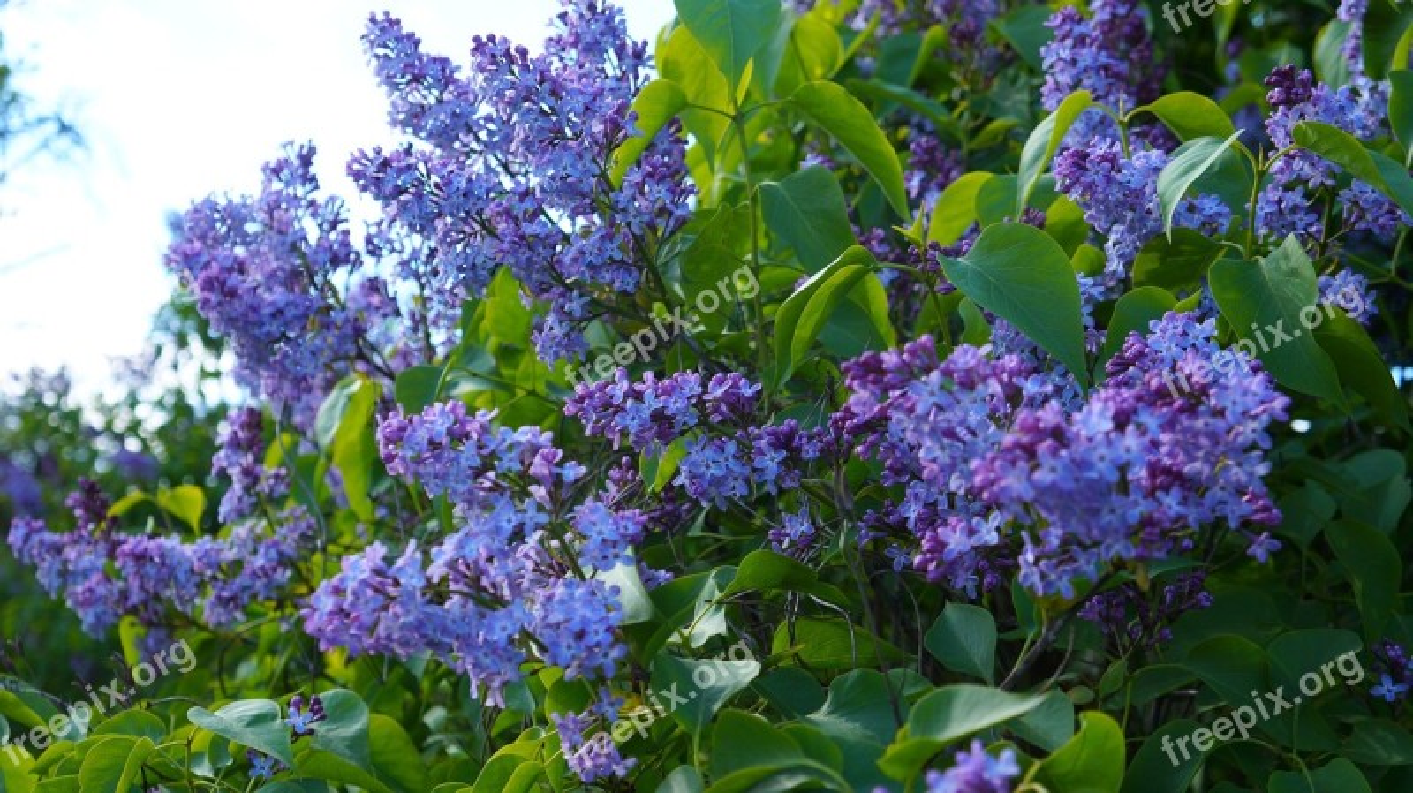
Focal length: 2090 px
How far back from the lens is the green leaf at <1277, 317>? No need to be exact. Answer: 97 cm
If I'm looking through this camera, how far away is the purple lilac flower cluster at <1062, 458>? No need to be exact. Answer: 79 cm
